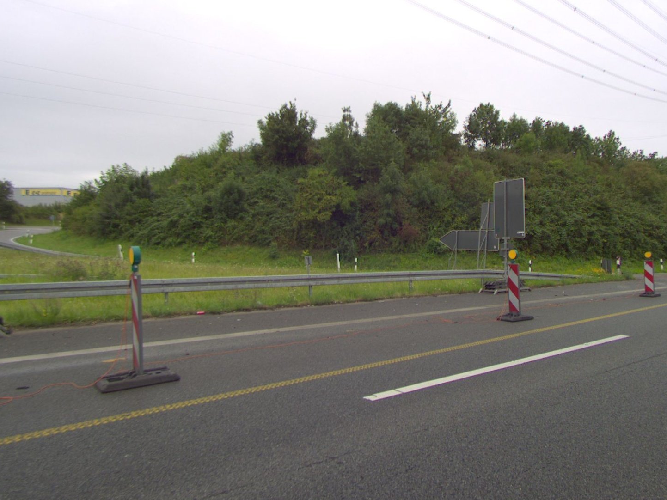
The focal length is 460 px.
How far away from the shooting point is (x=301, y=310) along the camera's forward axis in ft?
36.1

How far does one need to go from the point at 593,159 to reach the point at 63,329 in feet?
224

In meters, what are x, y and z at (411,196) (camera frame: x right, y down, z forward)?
(6.71, -4.40, 39.13)

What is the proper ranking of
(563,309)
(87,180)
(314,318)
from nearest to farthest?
(314,318) → (563,309) → (87,180)

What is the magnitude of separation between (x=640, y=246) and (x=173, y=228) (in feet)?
138

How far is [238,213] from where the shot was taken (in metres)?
39.5

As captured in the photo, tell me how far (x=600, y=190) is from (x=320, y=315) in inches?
1835

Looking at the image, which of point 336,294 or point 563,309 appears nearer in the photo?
point 563,309

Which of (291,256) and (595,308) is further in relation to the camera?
(291,256)

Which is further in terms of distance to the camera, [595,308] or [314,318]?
[595,308]

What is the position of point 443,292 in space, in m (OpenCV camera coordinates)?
(3.68, 1.37, 15.26)

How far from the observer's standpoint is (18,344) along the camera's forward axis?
711 cm

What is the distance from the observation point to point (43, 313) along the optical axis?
8930 mm

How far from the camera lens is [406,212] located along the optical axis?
120 feet

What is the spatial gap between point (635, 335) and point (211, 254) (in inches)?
1293

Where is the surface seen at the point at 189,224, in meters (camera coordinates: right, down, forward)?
(-12.08, -2.09, 39.00)

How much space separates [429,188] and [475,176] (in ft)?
13.0

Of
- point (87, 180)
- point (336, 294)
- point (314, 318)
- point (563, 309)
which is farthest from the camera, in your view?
point (87, 180)

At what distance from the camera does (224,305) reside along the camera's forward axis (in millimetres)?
10744

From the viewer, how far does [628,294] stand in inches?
609

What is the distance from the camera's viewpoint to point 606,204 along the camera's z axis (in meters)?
41.6

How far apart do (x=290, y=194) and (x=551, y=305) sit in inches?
1215

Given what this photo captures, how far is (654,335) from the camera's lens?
7814 mm
